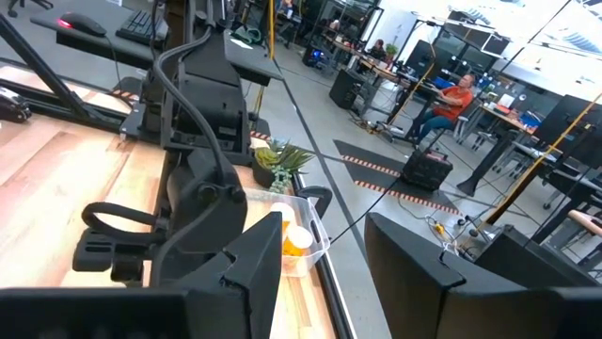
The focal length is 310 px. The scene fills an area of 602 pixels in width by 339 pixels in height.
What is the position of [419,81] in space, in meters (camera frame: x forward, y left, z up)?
(4.499, -1.800, 1.335)

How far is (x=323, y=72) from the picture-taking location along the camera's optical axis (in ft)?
21.302

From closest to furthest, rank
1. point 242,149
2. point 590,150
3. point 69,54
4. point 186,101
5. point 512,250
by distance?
point 186,101, point 242,149, point 512,250, point 590,150, point 69,54

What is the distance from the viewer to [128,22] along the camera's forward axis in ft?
3.551

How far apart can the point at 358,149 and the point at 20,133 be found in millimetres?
3633

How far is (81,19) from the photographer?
91.4 centimetres

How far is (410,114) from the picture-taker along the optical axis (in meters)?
5.399

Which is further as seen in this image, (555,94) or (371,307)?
(555,94)

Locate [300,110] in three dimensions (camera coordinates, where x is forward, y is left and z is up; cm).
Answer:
(429.6, -2.8, 85.7)

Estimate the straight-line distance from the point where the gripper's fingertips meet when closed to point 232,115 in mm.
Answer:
214

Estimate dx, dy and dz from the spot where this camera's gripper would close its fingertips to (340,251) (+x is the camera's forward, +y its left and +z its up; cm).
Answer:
(199.6, -28.3, -53.5)

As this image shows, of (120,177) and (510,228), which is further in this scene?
(510,228)

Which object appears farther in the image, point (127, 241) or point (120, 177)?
point (120, 177)

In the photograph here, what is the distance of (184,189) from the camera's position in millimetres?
237

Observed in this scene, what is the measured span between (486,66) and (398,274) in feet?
19.566

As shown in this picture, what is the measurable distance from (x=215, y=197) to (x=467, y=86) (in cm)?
502.9

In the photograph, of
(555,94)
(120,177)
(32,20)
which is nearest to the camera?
(120,177)

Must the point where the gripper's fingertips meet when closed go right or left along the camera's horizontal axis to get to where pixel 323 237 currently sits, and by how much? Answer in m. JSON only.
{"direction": "right", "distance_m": 0.035}

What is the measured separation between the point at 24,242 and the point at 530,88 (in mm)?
6425

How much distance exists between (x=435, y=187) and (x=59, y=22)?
370.8 centimetres

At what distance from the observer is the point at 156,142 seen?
69.9cm

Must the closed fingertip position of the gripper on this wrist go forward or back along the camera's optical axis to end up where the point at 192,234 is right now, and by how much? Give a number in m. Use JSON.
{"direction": "forward", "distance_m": 0.130}

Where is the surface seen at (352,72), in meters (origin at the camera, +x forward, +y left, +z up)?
(5.137, -0.907, 1.663)

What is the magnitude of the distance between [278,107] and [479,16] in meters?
3.823

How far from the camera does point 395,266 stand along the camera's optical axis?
3.19 inches

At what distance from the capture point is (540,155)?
97.56 inches

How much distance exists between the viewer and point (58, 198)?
48.1 cm
